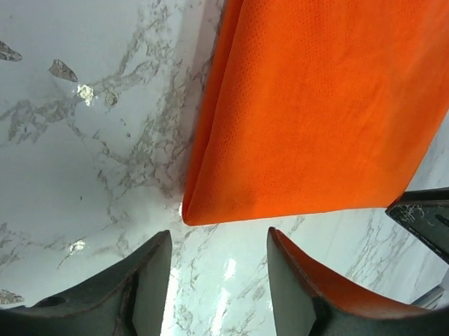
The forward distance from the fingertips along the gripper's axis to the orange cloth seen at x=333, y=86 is 72 millimeters.
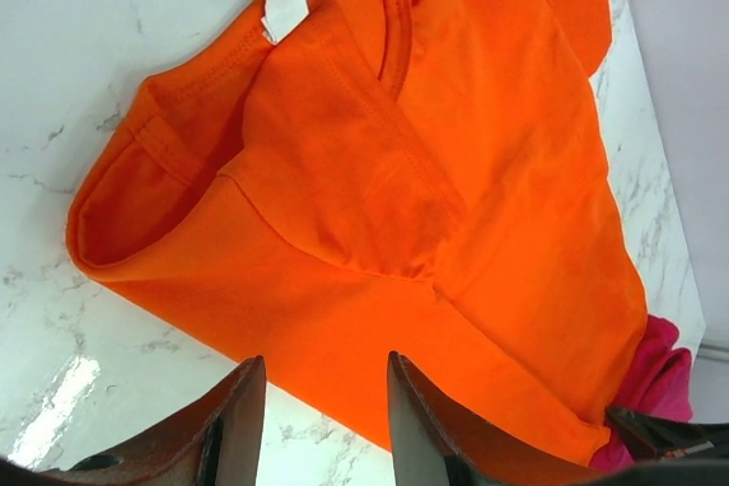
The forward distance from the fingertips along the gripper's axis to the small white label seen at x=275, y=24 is 166 millimeters.
